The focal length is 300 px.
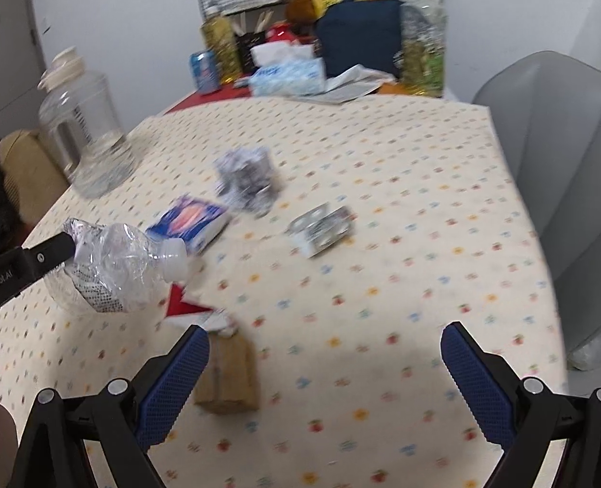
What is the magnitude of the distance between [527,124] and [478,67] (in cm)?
47.2

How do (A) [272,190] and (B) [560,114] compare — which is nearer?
(A) [272,190]

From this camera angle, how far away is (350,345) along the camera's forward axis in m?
0.177

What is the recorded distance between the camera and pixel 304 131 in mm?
392

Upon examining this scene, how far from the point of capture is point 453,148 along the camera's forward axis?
325 millimetres

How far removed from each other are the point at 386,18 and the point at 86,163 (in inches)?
23.25

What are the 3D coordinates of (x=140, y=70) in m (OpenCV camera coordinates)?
(-0.688, -0.719, 0.948)

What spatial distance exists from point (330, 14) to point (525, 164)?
502mm

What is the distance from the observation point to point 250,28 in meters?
0.675

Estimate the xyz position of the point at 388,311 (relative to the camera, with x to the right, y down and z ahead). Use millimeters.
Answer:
(59, 45, 189)

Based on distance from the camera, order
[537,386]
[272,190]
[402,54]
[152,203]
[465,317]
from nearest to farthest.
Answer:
1. [537,386]
2. [465,317]
3. [272,190]
4. [152,203]
5. [402,54]

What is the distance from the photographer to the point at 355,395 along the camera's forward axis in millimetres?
154

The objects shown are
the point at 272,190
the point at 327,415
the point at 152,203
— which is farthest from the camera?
the point at 152,203

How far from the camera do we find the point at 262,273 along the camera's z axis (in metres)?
0.227

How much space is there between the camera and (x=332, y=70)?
21.49 inches

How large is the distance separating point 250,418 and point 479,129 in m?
0.461

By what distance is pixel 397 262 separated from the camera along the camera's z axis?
0.216m

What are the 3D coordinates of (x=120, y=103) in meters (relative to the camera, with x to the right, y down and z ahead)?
(-0.854, -0.648, 1.077)

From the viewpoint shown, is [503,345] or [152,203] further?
[152,203]

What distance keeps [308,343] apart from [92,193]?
0.391m

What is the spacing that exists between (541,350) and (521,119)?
48.4 cm

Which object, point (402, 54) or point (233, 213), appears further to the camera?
point (402, 54)

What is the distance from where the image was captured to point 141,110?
108.6cm
